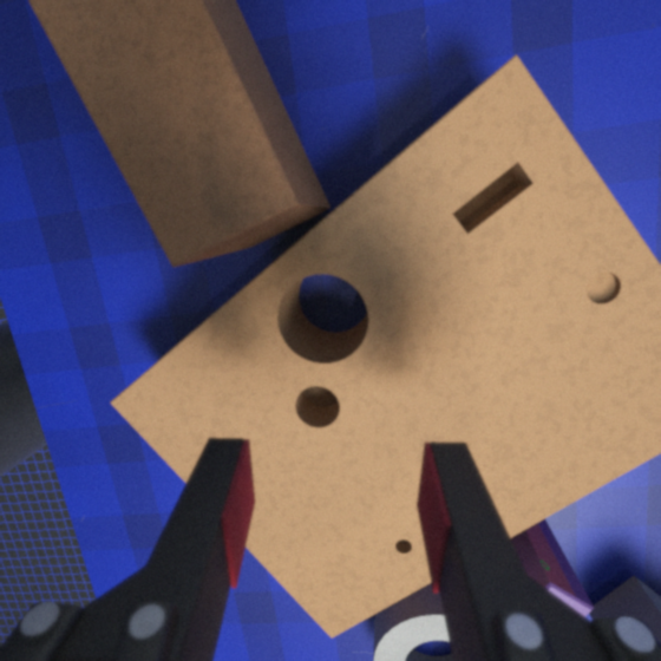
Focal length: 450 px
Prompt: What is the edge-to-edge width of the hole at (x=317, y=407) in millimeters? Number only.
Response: 15

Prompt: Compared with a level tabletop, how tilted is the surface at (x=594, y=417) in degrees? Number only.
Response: 0

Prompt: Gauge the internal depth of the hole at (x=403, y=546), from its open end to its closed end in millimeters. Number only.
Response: 5

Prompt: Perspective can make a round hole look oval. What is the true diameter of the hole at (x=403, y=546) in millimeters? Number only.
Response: 6

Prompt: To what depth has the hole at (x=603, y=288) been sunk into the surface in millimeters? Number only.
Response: 3

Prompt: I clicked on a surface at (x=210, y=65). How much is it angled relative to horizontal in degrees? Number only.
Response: 0

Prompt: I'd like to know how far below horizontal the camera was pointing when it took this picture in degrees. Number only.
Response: 74

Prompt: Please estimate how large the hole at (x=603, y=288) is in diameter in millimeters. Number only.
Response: 10

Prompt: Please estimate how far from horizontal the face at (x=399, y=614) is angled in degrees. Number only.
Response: 90

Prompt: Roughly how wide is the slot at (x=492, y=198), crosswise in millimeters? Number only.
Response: 8

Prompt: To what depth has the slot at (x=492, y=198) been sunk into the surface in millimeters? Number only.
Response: 15

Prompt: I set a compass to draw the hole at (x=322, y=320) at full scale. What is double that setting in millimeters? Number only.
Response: 30

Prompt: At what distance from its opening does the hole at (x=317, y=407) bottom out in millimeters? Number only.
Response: 17

